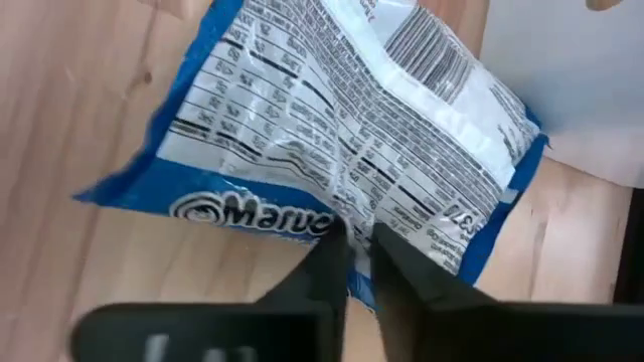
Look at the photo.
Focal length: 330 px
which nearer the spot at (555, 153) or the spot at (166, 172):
The spot at (166, 172)
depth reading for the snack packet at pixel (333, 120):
4.1 inches
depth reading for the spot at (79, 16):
3.8 inches
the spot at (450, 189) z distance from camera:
4.8 inches
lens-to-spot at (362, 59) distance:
4.5 inches
